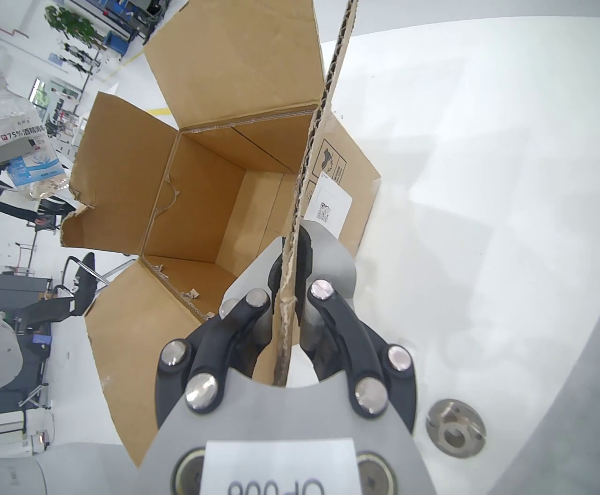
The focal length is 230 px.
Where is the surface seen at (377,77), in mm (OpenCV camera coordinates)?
(137, -258, 341)

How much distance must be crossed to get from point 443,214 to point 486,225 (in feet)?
0.145

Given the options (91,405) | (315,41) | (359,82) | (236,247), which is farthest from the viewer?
(91,405)

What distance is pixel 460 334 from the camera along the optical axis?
0.745ft

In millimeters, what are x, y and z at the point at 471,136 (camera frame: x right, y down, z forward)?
(215, -124, 251)

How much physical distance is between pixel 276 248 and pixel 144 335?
9.17 inches

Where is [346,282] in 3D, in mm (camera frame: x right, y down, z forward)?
(24, 18, 97)

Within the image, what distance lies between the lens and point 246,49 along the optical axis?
0.200 m

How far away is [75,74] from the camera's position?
14.888 feet

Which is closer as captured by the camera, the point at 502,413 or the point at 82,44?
the point at 502,413

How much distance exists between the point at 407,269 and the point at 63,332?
5.171 metres

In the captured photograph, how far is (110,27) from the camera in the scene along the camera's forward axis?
12.758 ft

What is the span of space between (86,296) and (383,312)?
7.315ft

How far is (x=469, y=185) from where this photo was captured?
24.6cm

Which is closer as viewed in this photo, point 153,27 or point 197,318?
point 197,318

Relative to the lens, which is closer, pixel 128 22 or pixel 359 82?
pixel 359 82

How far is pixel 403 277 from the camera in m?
0.273

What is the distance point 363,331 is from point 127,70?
6471 mm

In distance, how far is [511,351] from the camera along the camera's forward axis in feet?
0.652

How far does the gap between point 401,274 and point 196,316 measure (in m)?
0.245

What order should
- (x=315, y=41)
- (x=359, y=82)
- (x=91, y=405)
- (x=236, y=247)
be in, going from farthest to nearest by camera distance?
1. (x=91, y=405)
2. (x=236, y=247)
3. (x=359, y=82)
4. (x=315, y=41)

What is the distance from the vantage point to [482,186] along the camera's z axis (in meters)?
0.238

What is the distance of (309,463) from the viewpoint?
0.045 m
